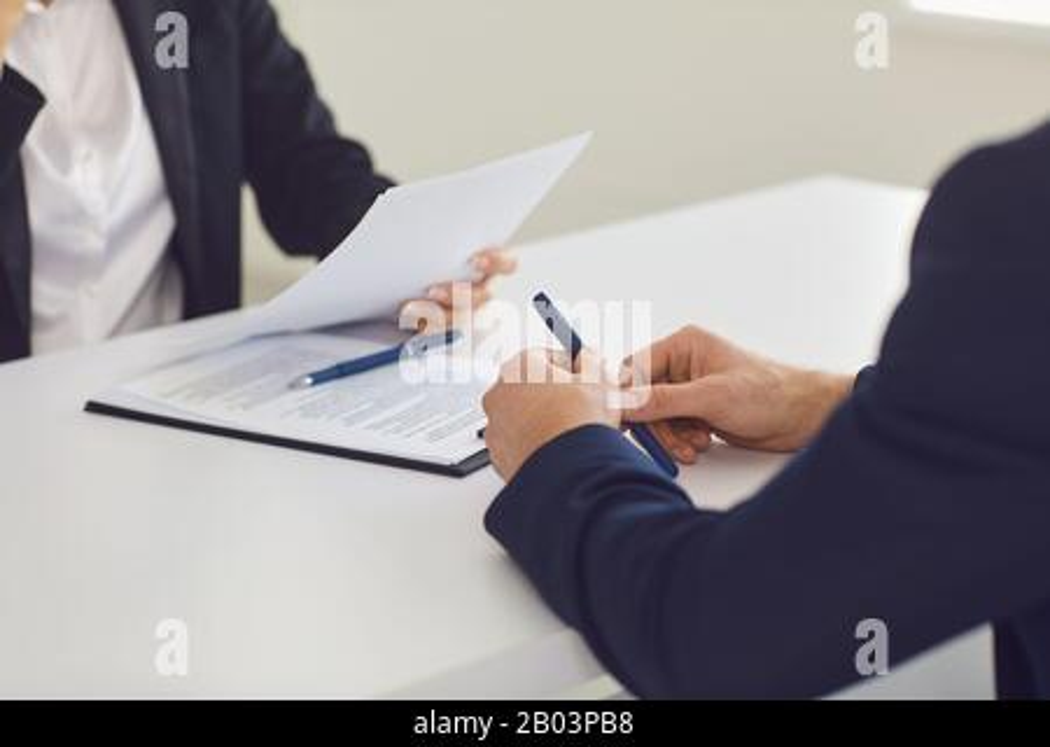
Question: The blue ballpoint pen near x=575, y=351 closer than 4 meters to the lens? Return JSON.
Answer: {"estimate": true}

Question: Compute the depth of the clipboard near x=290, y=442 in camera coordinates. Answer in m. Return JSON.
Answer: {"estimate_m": 1.72}

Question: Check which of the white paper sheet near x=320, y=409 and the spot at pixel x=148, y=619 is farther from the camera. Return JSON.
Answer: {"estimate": "white paper sheet near x=320, y=409"}

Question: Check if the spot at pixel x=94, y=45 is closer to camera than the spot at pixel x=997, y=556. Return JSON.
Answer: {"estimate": false}

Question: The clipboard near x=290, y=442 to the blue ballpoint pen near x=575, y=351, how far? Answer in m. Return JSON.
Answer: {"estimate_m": 0.20}

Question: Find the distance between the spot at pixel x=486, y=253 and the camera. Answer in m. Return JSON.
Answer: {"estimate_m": 2.03}

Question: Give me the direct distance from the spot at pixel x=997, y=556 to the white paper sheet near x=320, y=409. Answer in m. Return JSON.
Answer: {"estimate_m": 0.59}

